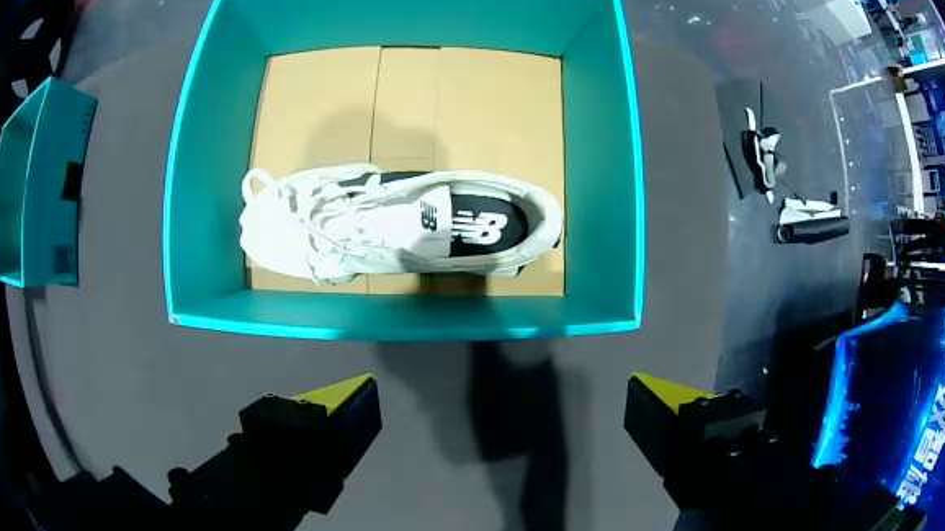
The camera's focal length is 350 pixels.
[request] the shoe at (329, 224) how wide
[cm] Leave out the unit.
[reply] 7.3
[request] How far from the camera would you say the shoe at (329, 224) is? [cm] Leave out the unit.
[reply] 24.6
